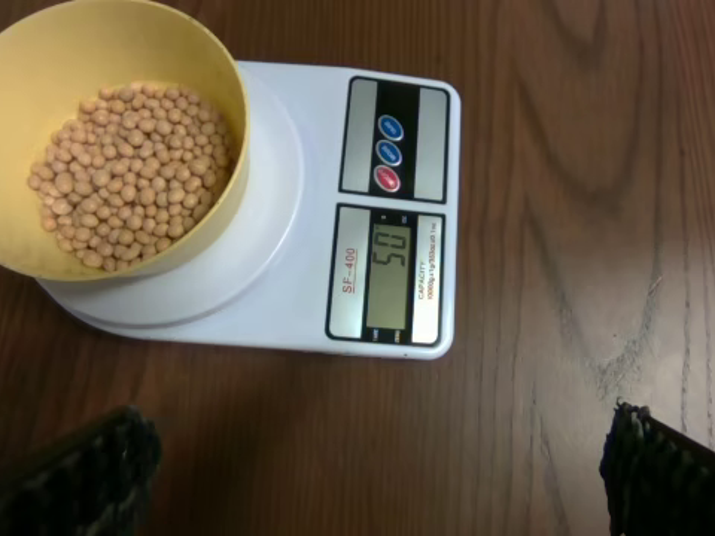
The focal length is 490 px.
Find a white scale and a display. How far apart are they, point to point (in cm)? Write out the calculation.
White scale: at (323, 276), depth ≈ 23.5 cm
Display: at (389, 235), depth ≈ 24.4 cm
Difference in the image plane ≈ 3.8 cm
Depth difference = 24.4 - 23.5 = 0.9 cm
Total distance = √(difference in the image plane² + depth difference²) = √(3.8² + 0.9²) = 3.9 cm
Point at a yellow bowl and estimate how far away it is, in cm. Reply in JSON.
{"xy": [88, 45], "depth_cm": 21.0}
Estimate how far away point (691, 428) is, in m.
0.240
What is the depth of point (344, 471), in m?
0.236
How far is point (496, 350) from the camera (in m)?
0.249
